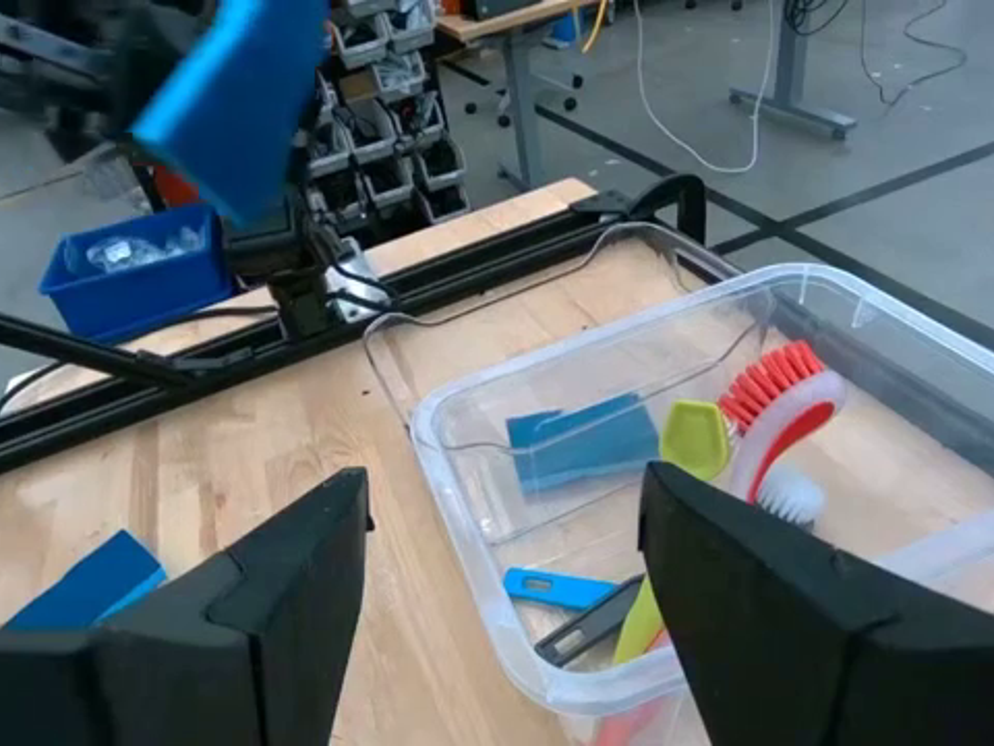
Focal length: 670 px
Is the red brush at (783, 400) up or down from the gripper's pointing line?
Down.
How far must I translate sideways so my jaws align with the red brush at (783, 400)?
185 mm to the right.
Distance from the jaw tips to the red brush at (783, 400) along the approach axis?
249 mm.
